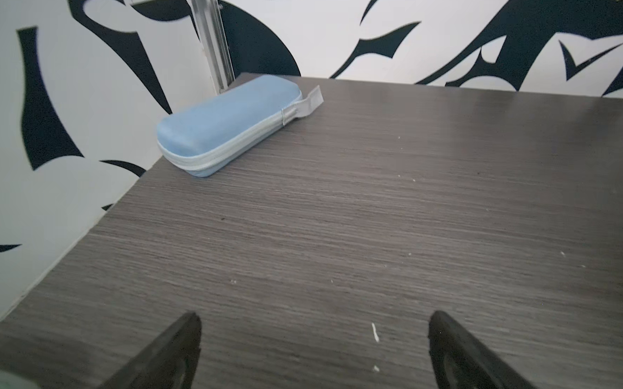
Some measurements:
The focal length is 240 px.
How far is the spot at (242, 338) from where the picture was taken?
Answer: 0.148 m
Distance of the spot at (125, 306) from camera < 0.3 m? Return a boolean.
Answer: true
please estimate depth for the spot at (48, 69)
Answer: 0.221 m
